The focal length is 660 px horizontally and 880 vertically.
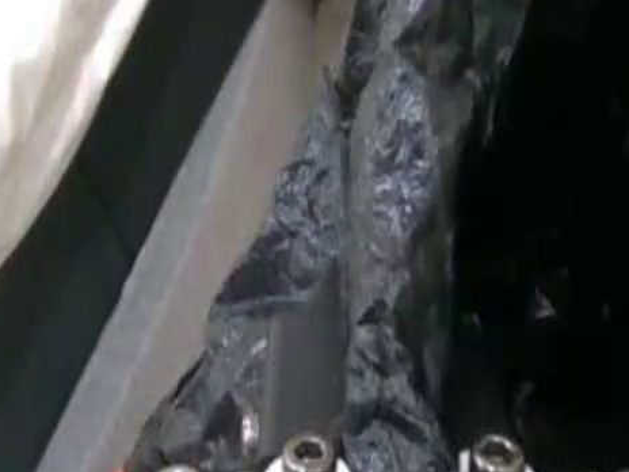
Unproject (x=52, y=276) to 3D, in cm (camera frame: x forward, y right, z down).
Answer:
(43.2, -17.4, 2.0)

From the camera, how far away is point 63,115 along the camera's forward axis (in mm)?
403

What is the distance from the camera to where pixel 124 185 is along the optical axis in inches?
19.81

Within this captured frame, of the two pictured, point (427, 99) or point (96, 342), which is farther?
point (96, 342)

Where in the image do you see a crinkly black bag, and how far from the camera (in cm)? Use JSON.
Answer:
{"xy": [418, 144], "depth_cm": 11.4}

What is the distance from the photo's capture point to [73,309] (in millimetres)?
448

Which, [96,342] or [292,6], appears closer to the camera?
[96,342]

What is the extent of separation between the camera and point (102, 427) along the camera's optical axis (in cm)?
44.2

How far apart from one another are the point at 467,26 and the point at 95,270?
1.303 ft

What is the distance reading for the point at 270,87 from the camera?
2.412 ft

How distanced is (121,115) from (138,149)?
2.6cm

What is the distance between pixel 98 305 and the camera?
0.472 m

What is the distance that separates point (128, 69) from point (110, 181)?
0.226 ft

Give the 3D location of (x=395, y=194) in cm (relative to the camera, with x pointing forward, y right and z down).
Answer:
(11.2, 1.4, -0.5)

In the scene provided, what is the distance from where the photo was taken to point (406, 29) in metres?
0.118

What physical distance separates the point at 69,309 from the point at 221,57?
27.2 cm

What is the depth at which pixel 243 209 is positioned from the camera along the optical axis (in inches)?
24.56
